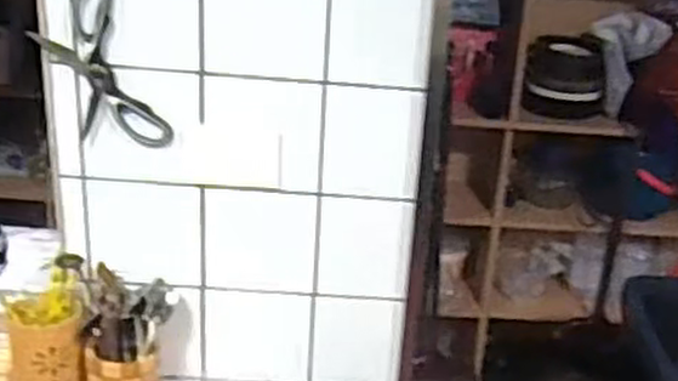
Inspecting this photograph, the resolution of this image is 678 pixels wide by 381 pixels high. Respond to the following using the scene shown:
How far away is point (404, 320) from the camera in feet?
4.02

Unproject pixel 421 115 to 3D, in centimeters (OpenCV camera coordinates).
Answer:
(10.3, -9.2, 110.6)

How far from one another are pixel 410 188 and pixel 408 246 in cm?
8.7

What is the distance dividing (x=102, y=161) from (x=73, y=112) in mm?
71

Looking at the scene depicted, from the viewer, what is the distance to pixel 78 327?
46.98 inches

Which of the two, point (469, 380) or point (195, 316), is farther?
point (469, 380)

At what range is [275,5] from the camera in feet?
3.50

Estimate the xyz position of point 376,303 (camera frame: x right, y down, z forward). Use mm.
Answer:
(53, 156, 1229)

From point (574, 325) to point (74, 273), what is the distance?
1.67 meters

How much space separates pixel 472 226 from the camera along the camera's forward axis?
8.346ft

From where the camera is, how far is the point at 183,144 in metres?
1.14

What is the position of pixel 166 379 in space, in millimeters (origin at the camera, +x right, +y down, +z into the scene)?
(-229, 253, 1220)

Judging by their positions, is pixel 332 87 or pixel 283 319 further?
pixel 283 319

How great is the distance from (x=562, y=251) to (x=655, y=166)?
1.174 feet

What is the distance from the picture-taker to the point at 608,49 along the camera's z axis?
2.21 metres

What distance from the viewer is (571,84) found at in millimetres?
2269

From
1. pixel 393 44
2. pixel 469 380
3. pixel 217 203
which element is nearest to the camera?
pixel 393 44

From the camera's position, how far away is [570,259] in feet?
8.28

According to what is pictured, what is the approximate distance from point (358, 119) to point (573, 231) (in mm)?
1535

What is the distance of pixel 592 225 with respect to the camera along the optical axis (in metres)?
2.46

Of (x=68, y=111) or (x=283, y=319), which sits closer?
(x=68, y=111)

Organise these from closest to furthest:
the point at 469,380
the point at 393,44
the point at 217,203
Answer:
1. the point at 393,44
2. the point at 217,203
3. the point at 469,380

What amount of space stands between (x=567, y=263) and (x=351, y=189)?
152.7 centimetres
